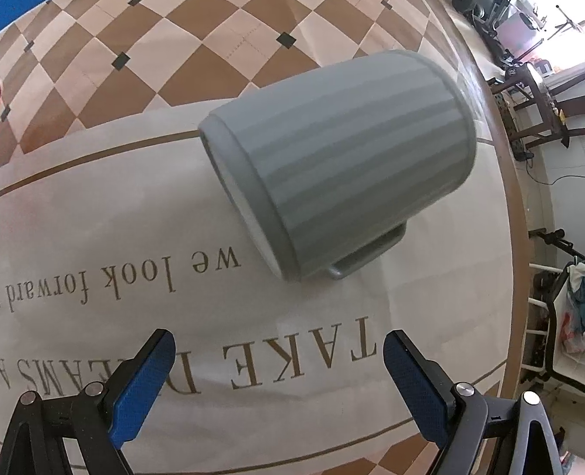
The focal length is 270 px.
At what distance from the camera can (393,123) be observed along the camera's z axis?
0.08 metres

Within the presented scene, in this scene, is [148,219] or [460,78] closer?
[148,219]

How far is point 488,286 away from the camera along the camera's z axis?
192mm

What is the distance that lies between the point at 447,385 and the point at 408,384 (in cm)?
2.1

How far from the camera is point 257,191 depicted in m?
0.07

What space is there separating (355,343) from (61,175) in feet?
0.73

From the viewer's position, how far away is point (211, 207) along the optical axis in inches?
5.67

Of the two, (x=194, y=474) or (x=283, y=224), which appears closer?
(x=283, y=224)

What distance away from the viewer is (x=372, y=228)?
9.3 cm

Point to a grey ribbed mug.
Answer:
(342,162)

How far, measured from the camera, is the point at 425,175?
0.293 feet

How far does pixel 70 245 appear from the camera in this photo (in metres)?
0.12

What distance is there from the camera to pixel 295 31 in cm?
16.3

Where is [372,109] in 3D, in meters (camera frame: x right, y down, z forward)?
(0.026, -0.042, 0.078)

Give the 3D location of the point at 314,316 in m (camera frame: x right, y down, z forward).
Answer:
(0.013, 0.047, 0.154)

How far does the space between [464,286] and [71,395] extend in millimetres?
309

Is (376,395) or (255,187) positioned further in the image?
(376,395)

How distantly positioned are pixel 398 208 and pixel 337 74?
0.05 metres
